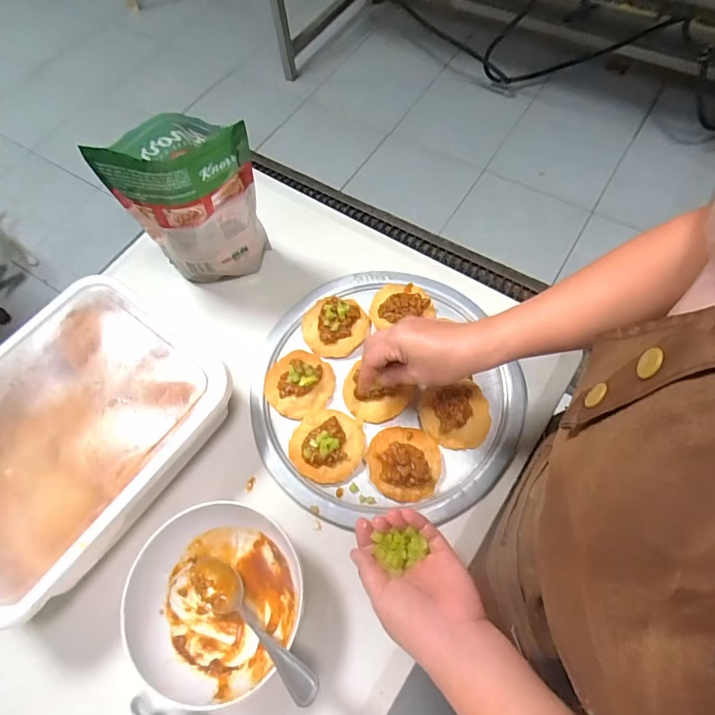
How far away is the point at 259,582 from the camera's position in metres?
0.463

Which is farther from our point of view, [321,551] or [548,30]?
[548,30]

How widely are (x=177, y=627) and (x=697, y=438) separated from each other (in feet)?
1.503

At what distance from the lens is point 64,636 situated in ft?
1.520

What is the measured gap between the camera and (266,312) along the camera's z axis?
61.7 cm

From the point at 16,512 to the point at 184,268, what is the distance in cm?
33.0

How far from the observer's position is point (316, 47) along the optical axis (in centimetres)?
228.4

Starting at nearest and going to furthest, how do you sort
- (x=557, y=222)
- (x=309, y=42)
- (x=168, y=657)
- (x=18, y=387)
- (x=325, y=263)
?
1. (x=168, y=657)
2. (x=18, y=387)
3. (x=325, y=263)
4. (x=557, y=222)
5. (x=309, y=42)

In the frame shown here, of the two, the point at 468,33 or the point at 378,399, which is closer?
the point at 378,399

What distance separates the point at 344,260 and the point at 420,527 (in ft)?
1.204

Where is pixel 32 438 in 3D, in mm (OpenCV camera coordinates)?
(-337, 84, 475)

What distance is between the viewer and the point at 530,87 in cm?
195.1

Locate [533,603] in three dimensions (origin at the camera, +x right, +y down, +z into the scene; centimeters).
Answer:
(12.8, 18.0, 33.5)

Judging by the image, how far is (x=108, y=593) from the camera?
0.470 metres

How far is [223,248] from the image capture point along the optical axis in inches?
22.46

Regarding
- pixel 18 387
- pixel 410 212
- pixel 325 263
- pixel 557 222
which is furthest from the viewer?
pixel 410 212

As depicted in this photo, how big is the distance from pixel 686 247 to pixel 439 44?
2.146 meters

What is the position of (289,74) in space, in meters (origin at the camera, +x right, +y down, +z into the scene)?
(-0.347, -1.445, 2.343)

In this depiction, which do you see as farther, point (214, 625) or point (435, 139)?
point (435, 139)

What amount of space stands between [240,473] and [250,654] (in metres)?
0.174

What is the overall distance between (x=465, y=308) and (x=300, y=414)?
0.243 meters

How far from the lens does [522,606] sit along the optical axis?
1.177 ft

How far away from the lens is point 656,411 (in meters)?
0.205
